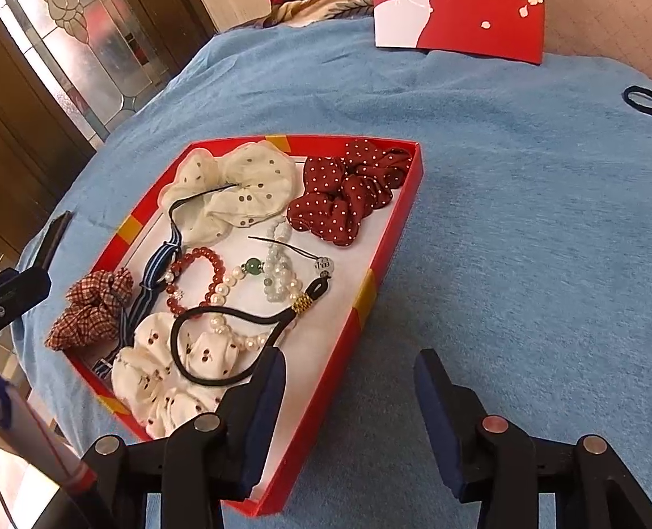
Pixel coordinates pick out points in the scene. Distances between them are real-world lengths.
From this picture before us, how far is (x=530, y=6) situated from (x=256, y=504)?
51.9cm

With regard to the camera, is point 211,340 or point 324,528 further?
point 211,340

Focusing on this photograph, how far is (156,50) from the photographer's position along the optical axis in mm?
867

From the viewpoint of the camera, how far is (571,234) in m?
0.188

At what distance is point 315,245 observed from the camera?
0.243m

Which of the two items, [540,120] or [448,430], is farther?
[540,120]

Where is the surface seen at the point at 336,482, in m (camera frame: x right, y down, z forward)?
(0.004, 0.113, 0.156)

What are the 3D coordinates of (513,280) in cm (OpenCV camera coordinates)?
(11.3, 0.9, 18.9)

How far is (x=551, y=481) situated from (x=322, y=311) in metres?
0.166

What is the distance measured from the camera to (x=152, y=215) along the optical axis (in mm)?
334

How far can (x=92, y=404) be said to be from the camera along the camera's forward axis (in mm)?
233

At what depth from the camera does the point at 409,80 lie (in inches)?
13.60

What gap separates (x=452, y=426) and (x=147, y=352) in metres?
0.177

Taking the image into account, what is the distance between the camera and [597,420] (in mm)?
126

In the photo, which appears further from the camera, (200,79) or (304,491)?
(200,79)

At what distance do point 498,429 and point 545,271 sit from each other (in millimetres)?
151

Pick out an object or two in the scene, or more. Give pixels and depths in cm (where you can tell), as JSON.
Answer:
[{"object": "red-rimmed box", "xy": [388, 243], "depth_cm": 21.0}, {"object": "red bead bracelet", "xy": [193, 280]}]

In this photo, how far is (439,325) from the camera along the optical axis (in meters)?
0.191
